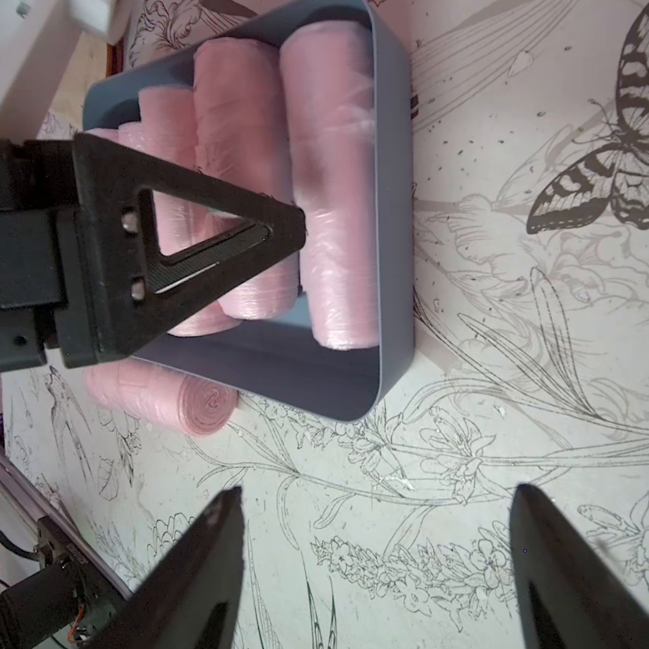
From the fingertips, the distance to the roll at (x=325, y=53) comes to 169mm.
